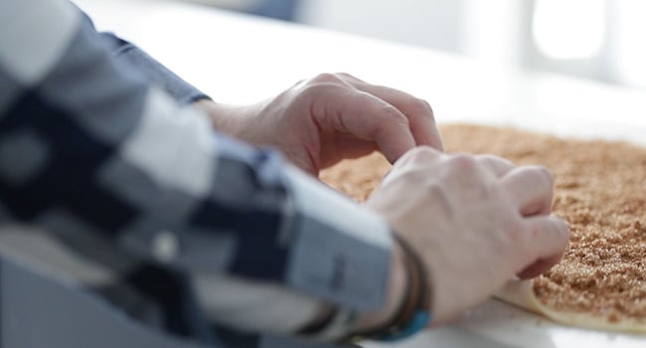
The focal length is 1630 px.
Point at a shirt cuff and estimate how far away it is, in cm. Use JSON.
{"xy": [336, 246], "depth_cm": 107.7}
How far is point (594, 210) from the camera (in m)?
1.461
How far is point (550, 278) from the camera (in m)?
1.289
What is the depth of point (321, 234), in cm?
107.0
